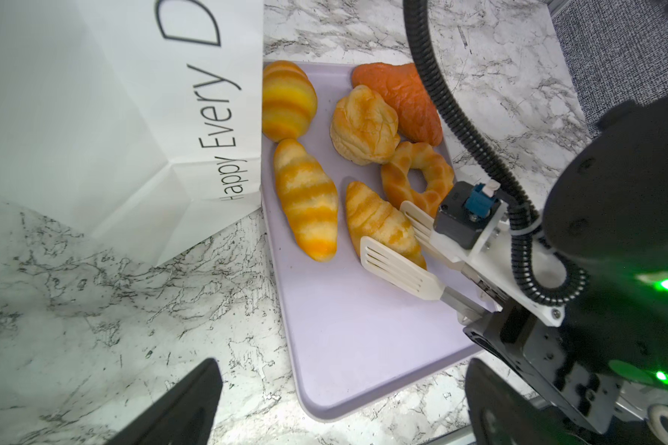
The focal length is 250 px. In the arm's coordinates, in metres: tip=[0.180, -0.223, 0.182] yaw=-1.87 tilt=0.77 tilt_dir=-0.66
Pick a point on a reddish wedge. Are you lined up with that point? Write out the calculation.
Reddish wedge: at (397, 101)
Going straight down, the gripper lands at: (283, 327)
Offset right in the image ≈ 0.128 m
Offset up in the image ≈ 0.254 m
Image right, in the arm's axes = (cos(yaw), sin(yaw)) = (cos(-1.87), sin(-1.87)) = (-0.295, -0.956)
Image up, in the arm's axes = (-sin(yaw), cos(yaw)) = (0.956, -0.295)
Move = offset right × image right + offset up × image up = 0.128 × (-0.295, -0.956) + 0.254 × (0.956, -0.295) = (0.205, -0.197) m
Goal = tip + move = (0.180, -0.223) + (0.205, -0.197) = (0.385, -0.420) m
Distance to move = √(0.205² + (-0.197)²) = 0.284 m
Lined up (within 0.02 m)? 0.284 ≥ 0.02, so no
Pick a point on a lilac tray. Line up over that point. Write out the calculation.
Lilac tray: at (351, 329)
Going straight down, the gripper lands at: (283, 327)
Offset right in the image ≈ 0.074 m
Offset up in the image ≈ -0.005 m
Image right, in the arm's axes = (cos(yaw), sin(yaw)) = (cos(-1.87), sin(-1.87)) = (-0.295, -0.956)
Image up, in the arm's axes = (-sin(yaw), cos(yaw)) = (0.956, -0.295)
Move = offset right × image right + offset up × image up = 0.074 × (-0.295, -0.956) + (-0.005) × (0.956, -0.295) = (-0.027, -0.069) m
Goal = tip + move = (0.180, -0.223) + (-0.027, -0.069) = (0.153, -0.292) m
Distance to move = √((-0.027)² + (-0.069)²) = 0.074 m
Lined up before the move (within 0.02 m)? 0.074 ≥ 0.02, so no
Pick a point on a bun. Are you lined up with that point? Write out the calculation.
Bun: at (362, 124)
Going straight down, the gripper lands at: (283, 327)
Offset right in the image ≈ 0.075 m
Offset up in the image ≈ 0.207 m
Image right, in the arm's axes = (cos(yaw), sin(yaw)) = (cos(-1.87), sin(-1.87)) = (-0.295, -0.956)
Image up, in the arm's axes = (-sin(yaw), cos(yaw)) = (0.956, -0.295)
Move = offset right × image right + offset up × image up = 0.075 × (-0.295, -0.956) + 0.207 × (0.956, -0.295) = (0.176, -0.133) m
Goal = tip + move = (0.180, -0.223) + (0.176, -0.133) = (0.356, -0.356) m
Distance to move = √(0.176² + (-0.133)²) = 0.221 m
Lined up (within 0.02 m)? 0.221 ≥ 0.02, so no
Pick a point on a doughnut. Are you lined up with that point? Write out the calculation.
Doughnut: at (418, 174)
Going straight down, the gripper lands at: (283, 327)
Offset right in the image ≈ 0.176 m
Offset up in the image ≈ 0.181 m
Image right, in the arm's axes = (cos(yaw), sin(yaw)) = (cos(-1.87), sin(-1.87)) = (-0.295, -0.956)
Image up, in the arm's axes = (-sin(yaw), cos(yaw)) = (0.956, -0.295)
Move = offset right × image right + offset up × image up = 0.176 × (-0.295, -0.956) + 0.181 × (0.956, -0.295) = (0.121, -0.222) m
Goal = tip + move = (0.180, -0.223) + (0.121, -0.222) = (0.301, -0.445) m
Distance to move = √(0.121² + (-0.222)²) = 0.253 m
Lined up (within 0.02 m)? 0.253 ≥ 0.02, so no
